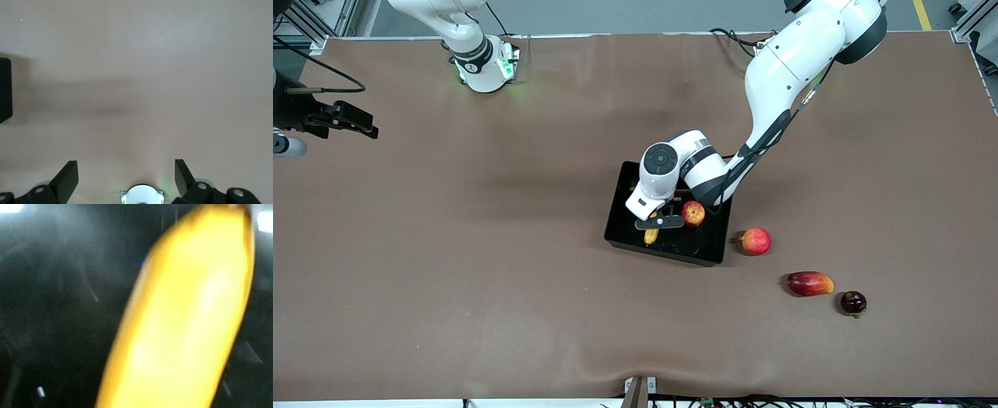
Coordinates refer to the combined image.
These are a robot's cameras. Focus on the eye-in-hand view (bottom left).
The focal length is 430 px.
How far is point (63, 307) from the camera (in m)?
0.163
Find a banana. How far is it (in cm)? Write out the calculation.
Position in the image: (166, 377)
Opposite edges: (103, 372), (216, 392)
Size in pixels = sqrt((216 - 103)^2 + (392 - 372)^2) = 115 px
Actual size ≈ 3.6 cm
Depth = focal length * actual size / size in pixels = 430 * 3.6 / 115 = 13.5 cm
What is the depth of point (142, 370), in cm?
12.4
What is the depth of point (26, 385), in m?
0.167
